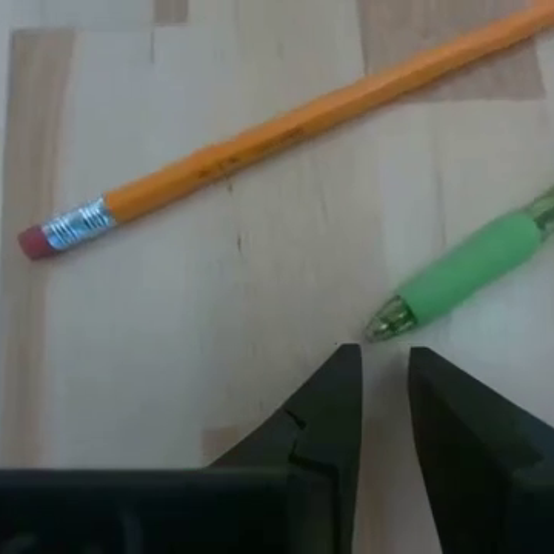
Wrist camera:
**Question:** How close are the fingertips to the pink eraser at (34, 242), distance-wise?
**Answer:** About 8.1 cm

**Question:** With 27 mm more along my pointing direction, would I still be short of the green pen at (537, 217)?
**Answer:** No

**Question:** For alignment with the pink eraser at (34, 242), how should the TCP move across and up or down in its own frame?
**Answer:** Left 7.7 cm, up 2.5 cm

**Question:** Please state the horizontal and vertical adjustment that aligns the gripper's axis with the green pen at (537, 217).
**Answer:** Right 3.5 cm, up 2.9 cm

